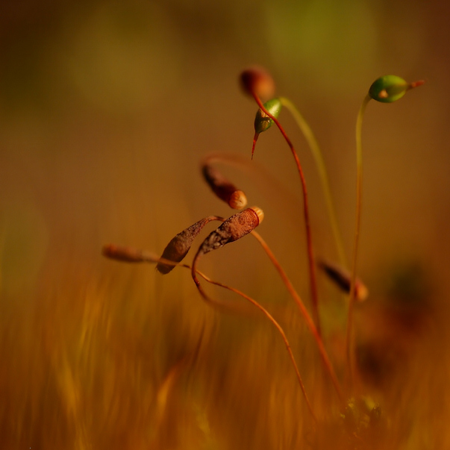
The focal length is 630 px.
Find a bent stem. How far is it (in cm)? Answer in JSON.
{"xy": [355, 246], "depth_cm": 2.5}
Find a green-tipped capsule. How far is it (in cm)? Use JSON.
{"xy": [265, 119], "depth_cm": 2.4}
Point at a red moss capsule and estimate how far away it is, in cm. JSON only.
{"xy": [224, 187], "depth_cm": 2.6}
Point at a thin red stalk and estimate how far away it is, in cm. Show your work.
Location: (306, 219)
Opposite edges: (252, 92), (319, 336)
Apparent size = √((319 - 252)² + (336 - 92)²) = 253 px
Physical size ≈ 1.1 cm
Distance = focal length × physical size / apparent size = 630 × 1.1 / 253 = 2.7 cm
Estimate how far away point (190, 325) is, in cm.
3.0
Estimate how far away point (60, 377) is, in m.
0.03
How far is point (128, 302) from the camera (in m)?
0.03
